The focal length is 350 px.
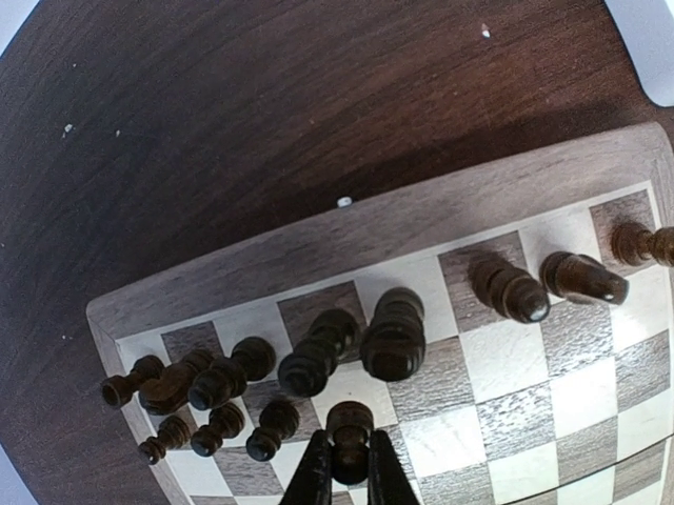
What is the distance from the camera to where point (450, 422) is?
12.5 centimetres

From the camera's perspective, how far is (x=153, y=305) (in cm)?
14.2

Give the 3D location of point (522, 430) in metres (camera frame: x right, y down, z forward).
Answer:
(0.071, 0.068, 0.120)

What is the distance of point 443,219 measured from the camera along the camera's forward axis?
119mm

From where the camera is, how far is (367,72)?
0.463 ft

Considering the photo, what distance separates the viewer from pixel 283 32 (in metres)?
0.145

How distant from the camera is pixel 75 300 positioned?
7.21 inches

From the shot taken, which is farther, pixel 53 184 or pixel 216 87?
pixel 53 184

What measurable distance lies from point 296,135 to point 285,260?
5.9 centimetres

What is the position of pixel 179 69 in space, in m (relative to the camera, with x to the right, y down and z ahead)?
(-0.089, -0.103, 0.156)

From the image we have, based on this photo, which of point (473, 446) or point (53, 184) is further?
point (53, 184)

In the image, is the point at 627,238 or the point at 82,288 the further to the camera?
the point at 82,288

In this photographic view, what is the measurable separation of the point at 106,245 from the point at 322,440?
0.556ft

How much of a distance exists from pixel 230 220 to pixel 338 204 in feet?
0.170

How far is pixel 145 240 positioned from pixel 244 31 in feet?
0.396

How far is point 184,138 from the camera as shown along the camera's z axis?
0.159 metres

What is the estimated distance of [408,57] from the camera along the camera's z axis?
137 millimetres

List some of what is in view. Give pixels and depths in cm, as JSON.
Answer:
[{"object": "board", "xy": [369, 226], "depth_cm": 12.3}, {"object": "dark pawn", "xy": [350, 426], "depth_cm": 9.5}]
